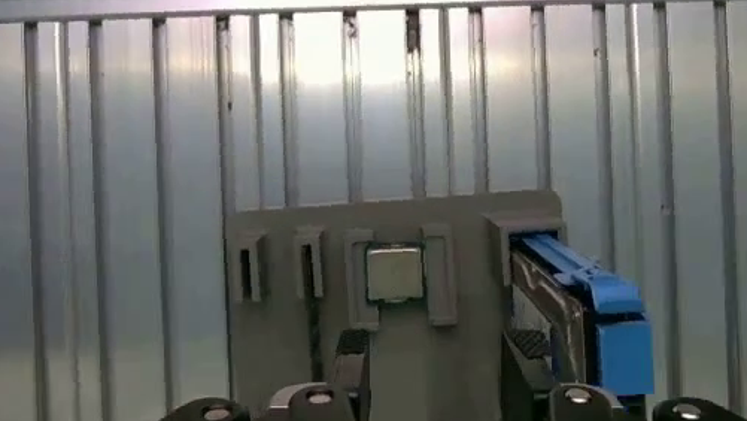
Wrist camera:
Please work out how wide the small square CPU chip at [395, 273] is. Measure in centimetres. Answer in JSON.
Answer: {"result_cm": 3.3}
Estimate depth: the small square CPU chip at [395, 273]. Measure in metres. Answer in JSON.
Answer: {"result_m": 0.352}
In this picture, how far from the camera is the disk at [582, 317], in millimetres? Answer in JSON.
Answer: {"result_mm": 220}
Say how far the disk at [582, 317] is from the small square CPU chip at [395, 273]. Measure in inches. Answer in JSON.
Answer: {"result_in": 5.9}
